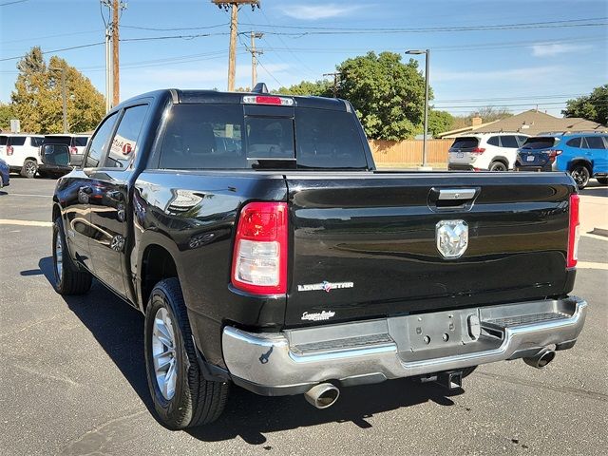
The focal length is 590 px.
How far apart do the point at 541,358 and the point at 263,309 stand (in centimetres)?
168

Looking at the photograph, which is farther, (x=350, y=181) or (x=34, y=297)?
(x=34, y=297)

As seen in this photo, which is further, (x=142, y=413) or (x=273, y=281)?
(x=142, y=413)

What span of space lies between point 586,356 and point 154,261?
3.47 meters

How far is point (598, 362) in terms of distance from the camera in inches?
181

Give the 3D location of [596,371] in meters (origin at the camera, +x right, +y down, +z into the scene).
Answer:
(2.18, 1.08, 4.41)

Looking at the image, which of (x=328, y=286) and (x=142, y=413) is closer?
(x=328, y=286)

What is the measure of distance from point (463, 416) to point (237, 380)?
5.37ft

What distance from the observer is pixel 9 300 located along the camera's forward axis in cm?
611

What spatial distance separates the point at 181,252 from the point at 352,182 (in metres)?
1.00

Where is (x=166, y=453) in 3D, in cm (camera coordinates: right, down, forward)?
(-72, 119, 310)

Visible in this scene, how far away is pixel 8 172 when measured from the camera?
58.1 feet

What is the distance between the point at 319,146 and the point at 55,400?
8.88 ft

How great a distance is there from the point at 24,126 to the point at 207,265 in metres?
59.1

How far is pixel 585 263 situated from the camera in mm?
8367

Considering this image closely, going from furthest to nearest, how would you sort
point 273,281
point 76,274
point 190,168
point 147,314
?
point 76,274 → point 190,168 → point 147,314 → point 273,281

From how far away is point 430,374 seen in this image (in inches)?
118

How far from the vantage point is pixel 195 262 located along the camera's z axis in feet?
9.64

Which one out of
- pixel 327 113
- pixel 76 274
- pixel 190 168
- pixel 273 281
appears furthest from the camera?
pixel 76 274

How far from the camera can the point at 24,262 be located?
26.1 ft

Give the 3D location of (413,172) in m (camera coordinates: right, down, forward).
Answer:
(0.63, -0.32, 3.38)

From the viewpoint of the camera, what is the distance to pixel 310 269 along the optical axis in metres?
2.62

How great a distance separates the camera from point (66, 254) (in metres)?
5.88
